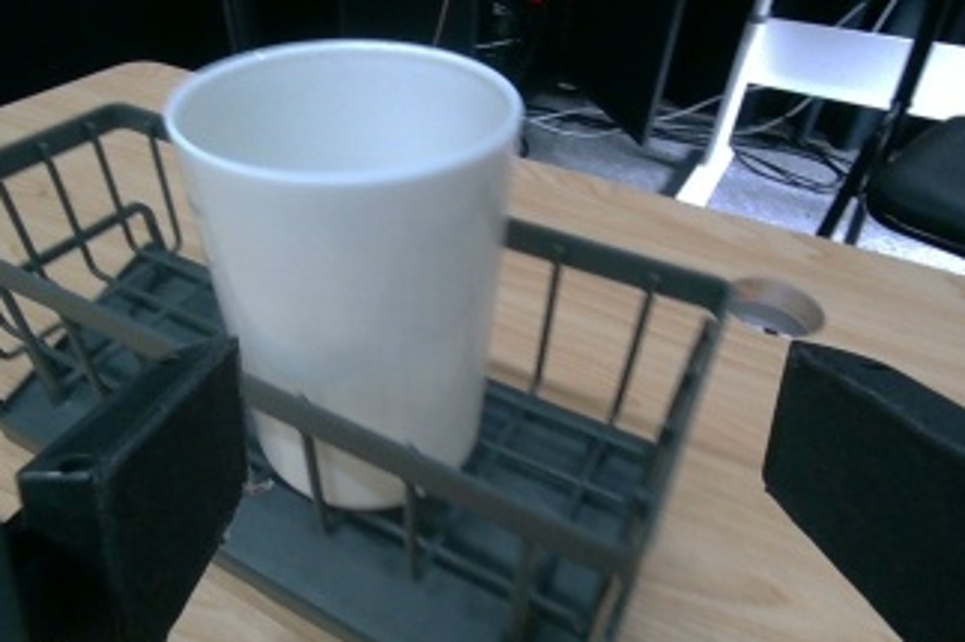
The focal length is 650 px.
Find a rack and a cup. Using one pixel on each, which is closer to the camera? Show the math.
Rack: at (470, 580), depth ≈ 19.1 cm
Cup: at (342, 138), depth ≈ 16.9 cm
Compare the depths: 16.9 < 19.1
Closer to the camera: cup
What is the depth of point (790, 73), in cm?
149.8
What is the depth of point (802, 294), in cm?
33.9
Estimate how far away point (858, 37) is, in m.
1.395
